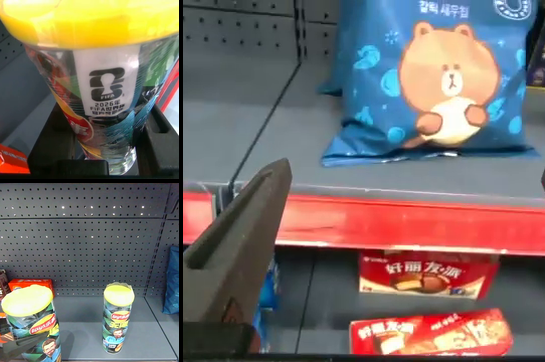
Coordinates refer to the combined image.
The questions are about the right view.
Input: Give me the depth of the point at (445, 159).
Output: about 319 millimetres
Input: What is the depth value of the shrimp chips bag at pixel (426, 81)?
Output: about 274 millimetres
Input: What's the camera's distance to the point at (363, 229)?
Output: about 274 millimetres
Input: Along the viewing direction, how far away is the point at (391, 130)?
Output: about 283 millimetres
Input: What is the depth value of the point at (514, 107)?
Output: about 320 millimetres
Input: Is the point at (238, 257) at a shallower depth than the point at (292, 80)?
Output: yes
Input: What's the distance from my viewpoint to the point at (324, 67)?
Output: about 483 millimetres
